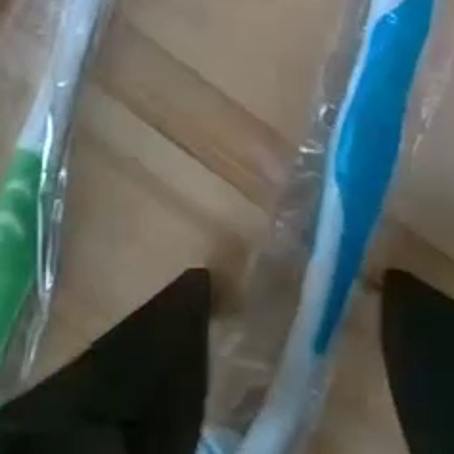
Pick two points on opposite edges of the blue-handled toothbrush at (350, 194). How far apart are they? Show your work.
Real size ≈ 1.0 cm
Opposite edges: (324, 186), (383, 204)
Apparent size = √((383 − 324)² + (204 − 186)²) = 62 px
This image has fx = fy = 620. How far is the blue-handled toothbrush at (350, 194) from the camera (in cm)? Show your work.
Distance from the camera = focal length × real size / apparent size = 620 × 1.0 / 62 = 10.0 cm
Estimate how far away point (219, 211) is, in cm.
11.0
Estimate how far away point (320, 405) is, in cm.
11.3
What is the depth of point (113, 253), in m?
0.111
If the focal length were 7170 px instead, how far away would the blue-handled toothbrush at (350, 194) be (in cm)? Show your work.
Distance from the camera = focal length × real size / apparent size = 7170 × 1.0 / 62 = 115.6 cm
